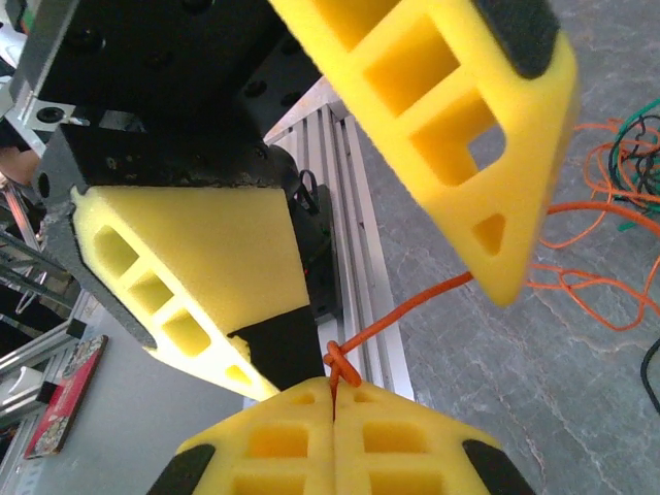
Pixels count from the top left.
camera-to-point at <449, 317> distance (cm): 32
the point at <192, 72> camera depth (cm): 9
the point at <56, 336> depth (cm): 67
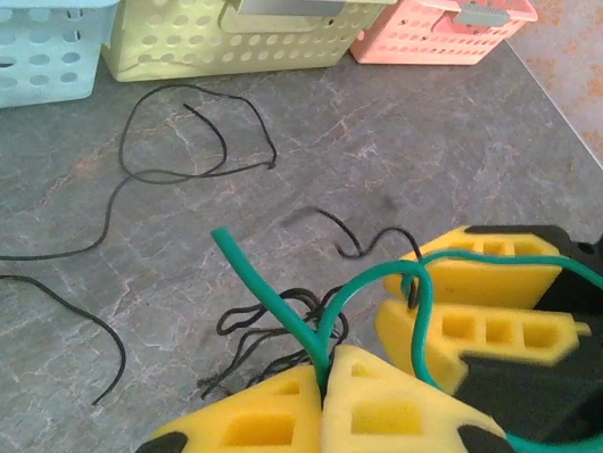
camera-to-point at <473, 92> distance (cm): 48
the point at <513, 197> camera depth (cm): 42
the point at <551, 288> depth (cm): 16
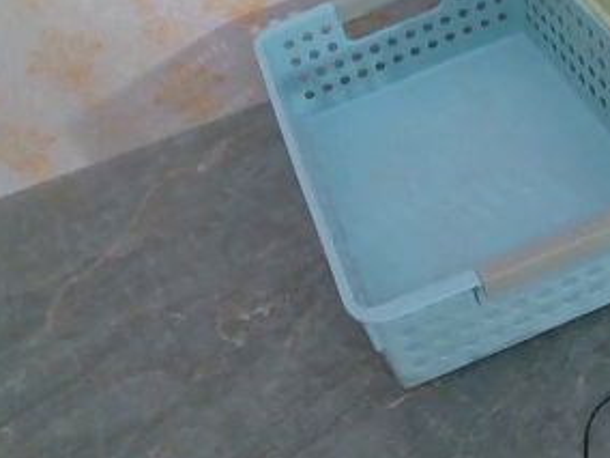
camera-to-point at <54, 431> distance (cm): 54
the point at <37, 123> camera depth (cm): 69
the point at <110, 226> depth (cm): 65
